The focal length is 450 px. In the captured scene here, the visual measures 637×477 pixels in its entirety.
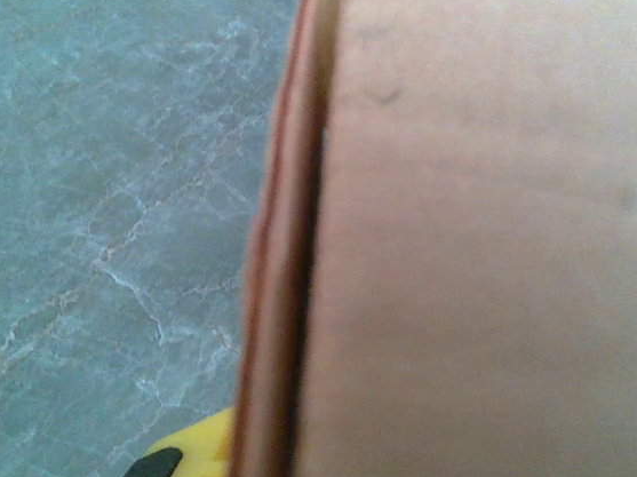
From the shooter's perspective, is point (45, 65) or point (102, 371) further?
point (45, 65)

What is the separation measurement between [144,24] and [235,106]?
0.080 m

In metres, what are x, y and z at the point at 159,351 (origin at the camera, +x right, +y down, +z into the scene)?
(-0.061, 0.043, 0.173)

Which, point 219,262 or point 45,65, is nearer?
point 219,262

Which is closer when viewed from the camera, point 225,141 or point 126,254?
point 126,254

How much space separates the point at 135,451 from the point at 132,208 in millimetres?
100

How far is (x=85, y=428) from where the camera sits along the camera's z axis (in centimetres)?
15.2

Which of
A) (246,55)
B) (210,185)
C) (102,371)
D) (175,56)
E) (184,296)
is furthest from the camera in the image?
(246,55)

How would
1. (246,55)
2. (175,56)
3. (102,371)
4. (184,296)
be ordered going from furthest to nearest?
(246,55) > (175,56) > (184,296) > (102,371)

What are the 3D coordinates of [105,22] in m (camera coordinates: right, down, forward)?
(-0.124, -0.126, 0.258)

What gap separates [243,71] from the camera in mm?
275

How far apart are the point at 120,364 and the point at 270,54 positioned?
0.215 meters

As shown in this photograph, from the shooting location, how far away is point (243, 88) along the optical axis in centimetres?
26.7

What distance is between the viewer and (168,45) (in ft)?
0.871

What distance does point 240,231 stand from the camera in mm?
213

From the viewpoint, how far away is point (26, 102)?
21.1 centimetres

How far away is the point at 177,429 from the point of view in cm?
16.1

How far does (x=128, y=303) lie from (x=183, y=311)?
0.84 inches

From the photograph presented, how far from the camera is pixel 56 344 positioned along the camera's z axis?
162 mm

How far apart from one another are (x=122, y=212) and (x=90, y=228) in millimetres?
15

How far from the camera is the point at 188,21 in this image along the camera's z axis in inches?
11.15

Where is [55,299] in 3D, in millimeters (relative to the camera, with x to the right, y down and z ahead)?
(-100, 23, 170)

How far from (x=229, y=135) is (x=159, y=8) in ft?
0.364
